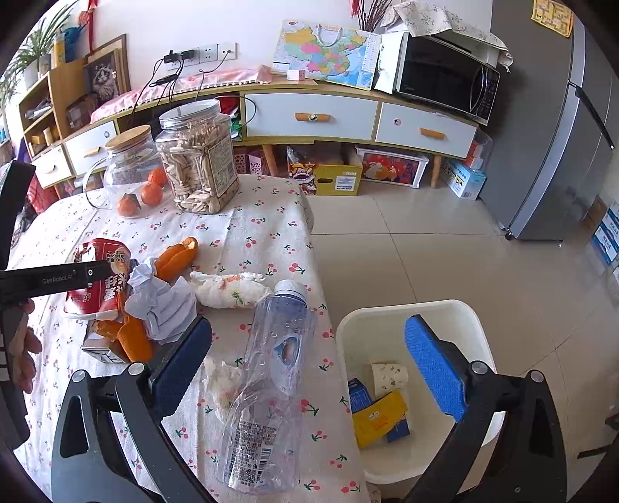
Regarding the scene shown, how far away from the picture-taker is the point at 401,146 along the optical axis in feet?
2.785

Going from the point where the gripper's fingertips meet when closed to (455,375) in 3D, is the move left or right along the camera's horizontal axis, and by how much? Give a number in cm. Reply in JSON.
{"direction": "right", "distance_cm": 4.8}

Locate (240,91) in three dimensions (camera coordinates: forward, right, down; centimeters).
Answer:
(64.7, -23.4, -54.1)

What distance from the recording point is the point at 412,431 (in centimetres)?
35.9

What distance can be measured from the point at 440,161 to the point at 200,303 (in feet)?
3.612

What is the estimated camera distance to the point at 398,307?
29.6cm

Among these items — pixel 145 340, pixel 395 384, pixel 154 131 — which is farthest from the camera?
pixel 154 131

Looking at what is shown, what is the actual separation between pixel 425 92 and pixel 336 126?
36.2 centimetres

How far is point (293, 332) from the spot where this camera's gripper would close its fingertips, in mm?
51

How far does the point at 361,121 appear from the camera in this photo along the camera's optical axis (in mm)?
763

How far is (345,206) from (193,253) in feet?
2.270

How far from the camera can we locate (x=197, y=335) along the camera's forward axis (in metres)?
0.092

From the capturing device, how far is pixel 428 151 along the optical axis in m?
0.865

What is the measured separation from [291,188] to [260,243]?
13.4 centimetres

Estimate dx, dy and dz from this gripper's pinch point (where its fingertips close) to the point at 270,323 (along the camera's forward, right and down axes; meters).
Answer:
(0.041, -0.030, 0.016)

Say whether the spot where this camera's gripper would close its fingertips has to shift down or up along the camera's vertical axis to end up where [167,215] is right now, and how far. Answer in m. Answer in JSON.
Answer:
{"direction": "up", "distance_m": 0.092}

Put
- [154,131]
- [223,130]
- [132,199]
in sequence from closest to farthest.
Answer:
[223,130] < [132,199] < [154,131]

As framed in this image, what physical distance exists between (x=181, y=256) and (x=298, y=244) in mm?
143

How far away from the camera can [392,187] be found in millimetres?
996

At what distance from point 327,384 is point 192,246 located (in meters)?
0.207

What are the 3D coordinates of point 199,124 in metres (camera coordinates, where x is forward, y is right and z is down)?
(0.240, -0.135, -0.158)

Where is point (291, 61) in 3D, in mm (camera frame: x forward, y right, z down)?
(735, -73, -771)

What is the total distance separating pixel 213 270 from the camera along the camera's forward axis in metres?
0.255

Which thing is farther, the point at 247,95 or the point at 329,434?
the point at 247,95

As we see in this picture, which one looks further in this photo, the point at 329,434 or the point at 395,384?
the point at 395,384

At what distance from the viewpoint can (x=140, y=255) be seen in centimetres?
26.2

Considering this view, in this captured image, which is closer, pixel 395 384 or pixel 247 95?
pixel 395 384
